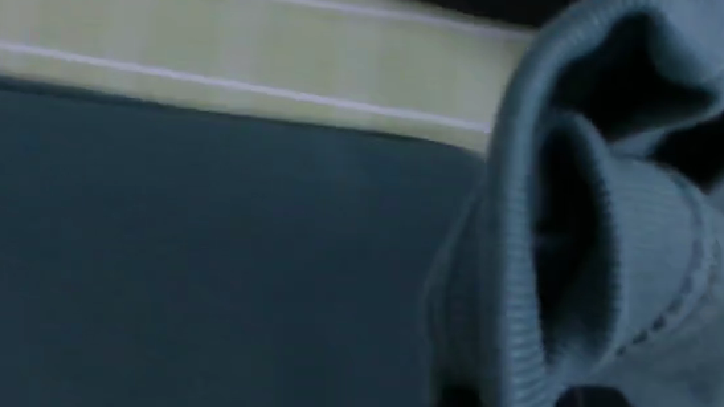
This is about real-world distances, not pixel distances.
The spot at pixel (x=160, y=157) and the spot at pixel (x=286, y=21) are 7.2 centimeters apart.
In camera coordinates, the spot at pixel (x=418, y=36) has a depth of 45.0 centimeters.
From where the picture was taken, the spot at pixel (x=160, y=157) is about 44.9 centimeters away.
